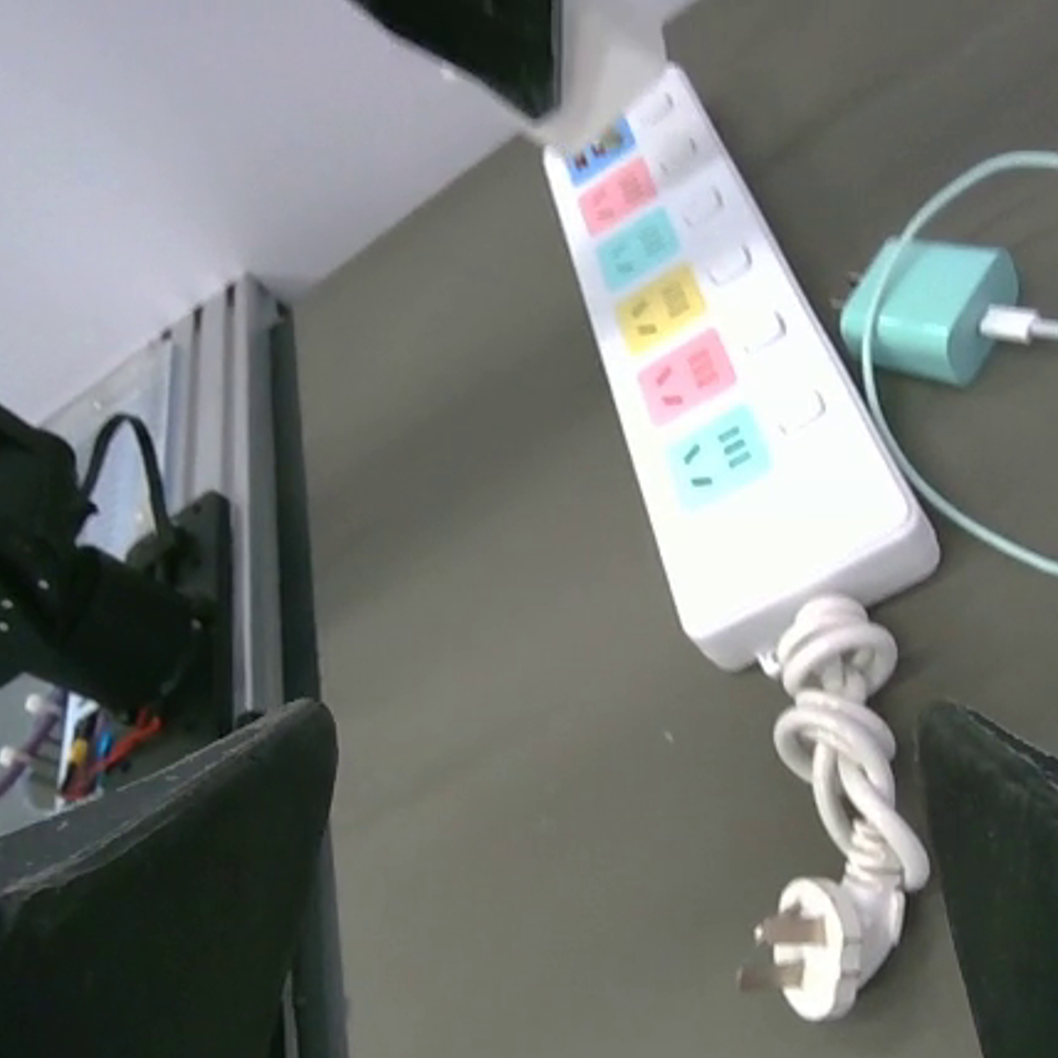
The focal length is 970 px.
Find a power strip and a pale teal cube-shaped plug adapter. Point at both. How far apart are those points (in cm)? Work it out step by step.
Power strip: pixel (779, 503), depth ≈ 30.0 cm
Pale teal cube-shaped plug adapter: pixel (943, 287), depth ≈ 31.2 cm
Gap across the image ≈ 9.0 cm
Depth gap = 31.2 − 30.0 = 1.2 cm
Distance = √(gap across the image² + depth gap²) = √(9.0² + 1.2²) = 9.1 cm
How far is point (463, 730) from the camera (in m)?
0.362
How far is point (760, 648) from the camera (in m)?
0.303
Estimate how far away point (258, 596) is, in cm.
46.2
